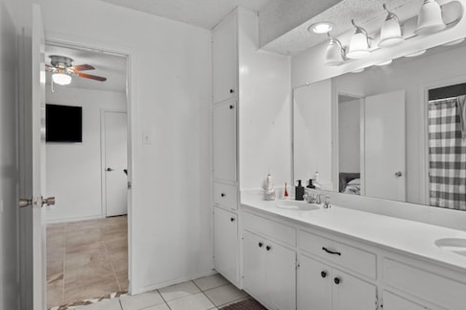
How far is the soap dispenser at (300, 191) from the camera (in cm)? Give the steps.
Edge pixels: (299, 179), (299, 200)
Real size ≈ 18.1 cm
Apparent size = 200 - 179 = 21 px
Focal length ≈ 290 px
Depth = focal length · real size / apparent size = 290 · 18.1 / 21 = 250.0 cm
